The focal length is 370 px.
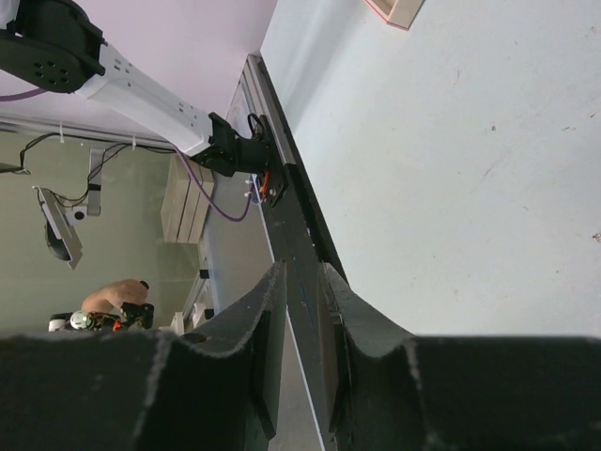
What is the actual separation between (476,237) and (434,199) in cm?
5.9

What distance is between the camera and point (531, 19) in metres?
0.28

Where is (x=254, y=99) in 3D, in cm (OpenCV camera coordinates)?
(-11.1, -28.1, 79.8)

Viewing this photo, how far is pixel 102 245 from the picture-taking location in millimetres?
1231

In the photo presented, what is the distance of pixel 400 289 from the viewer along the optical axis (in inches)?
15.21

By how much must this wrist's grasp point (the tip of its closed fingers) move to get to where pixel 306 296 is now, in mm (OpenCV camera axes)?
(4, 84, 396)

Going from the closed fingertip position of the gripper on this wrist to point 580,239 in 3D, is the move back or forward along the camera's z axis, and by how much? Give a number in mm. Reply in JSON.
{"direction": "forward", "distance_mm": 94}

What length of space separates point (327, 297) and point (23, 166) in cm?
122.5

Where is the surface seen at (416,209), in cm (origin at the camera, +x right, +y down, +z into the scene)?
(11.4, -1.9, 37.4)

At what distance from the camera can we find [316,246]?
0.54 meters

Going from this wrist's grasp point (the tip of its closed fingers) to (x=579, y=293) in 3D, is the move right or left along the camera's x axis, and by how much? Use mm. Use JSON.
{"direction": "right", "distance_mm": 184}

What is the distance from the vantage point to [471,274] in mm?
314

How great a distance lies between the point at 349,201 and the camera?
47.7cm

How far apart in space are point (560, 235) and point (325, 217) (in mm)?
311

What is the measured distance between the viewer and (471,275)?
314mm

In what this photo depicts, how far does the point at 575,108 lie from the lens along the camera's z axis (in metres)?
0.25

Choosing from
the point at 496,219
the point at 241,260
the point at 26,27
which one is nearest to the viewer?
the point at 496,219

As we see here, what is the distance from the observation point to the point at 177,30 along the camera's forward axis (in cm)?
76.5

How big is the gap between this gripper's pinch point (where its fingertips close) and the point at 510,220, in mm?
214

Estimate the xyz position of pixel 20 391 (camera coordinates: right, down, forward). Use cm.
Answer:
(-2.4, 1.4, 3.1)

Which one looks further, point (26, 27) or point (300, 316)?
point (300, 316)

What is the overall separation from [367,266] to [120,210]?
1.05 m

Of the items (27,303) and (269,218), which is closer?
(269,218)

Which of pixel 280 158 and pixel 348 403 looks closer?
pixel 348 403

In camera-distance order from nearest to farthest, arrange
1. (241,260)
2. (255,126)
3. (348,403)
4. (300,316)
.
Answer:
(348,403) < (300,316) < (255,126) < (241,260)

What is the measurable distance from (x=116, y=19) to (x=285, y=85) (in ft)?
1.22

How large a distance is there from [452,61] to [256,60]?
59.6cm
